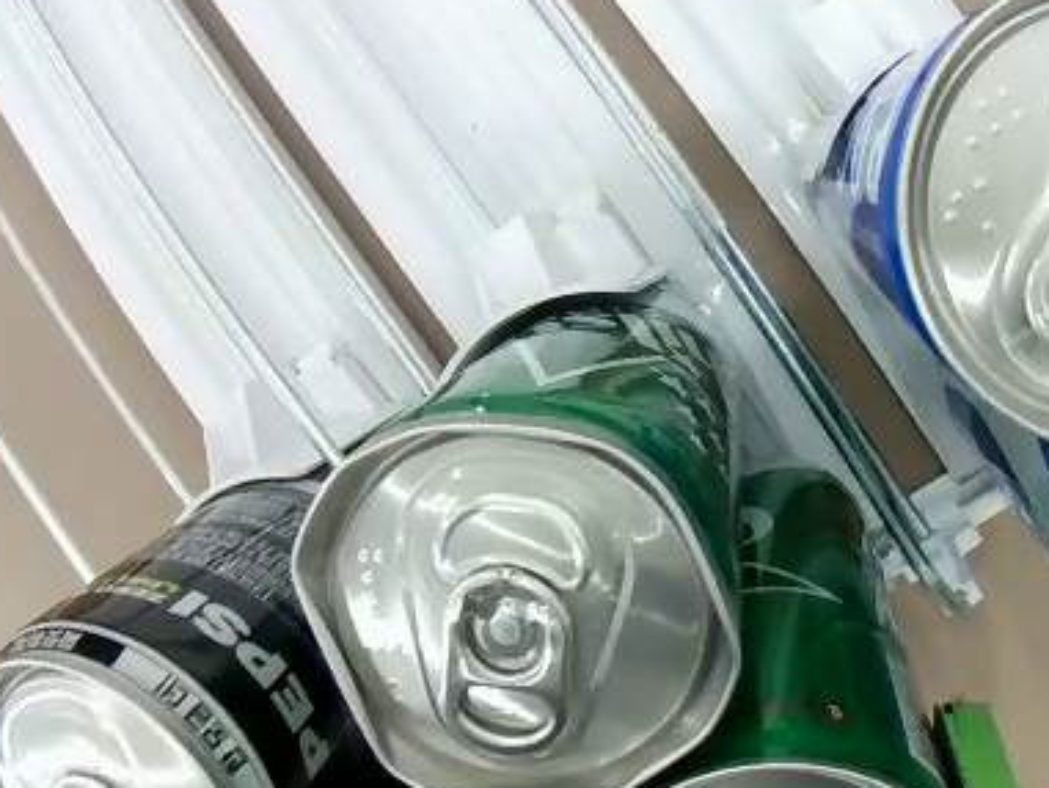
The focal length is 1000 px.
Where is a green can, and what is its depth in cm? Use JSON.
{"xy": [516, 571], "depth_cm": 10.9}
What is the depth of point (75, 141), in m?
0.239
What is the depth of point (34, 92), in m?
0.237
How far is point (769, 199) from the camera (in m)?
0.224
